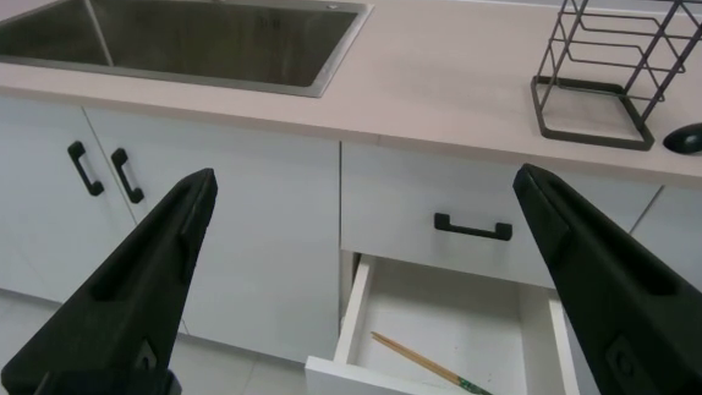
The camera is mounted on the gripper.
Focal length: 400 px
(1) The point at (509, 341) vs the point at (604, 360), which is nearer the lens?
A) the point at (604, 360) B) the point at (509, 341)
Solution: A) the point at (604, 360)
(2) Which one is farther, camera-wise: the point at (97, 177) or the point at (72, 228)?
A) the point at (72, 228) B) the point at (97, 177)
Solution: A) the point at (72, 228)
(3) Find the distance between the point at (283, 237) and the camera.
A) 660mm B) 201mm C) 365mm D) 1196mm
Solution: A) 660mm
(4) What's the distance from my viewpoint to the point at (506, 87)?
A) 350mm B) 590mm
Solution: B) 590mm
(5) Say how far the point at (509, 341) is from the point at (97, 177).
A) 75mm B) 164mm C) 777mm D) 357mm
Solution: C) 777mm
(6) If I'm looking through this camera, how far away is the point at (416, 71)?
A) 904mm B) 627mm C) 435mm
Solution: B) 627mm
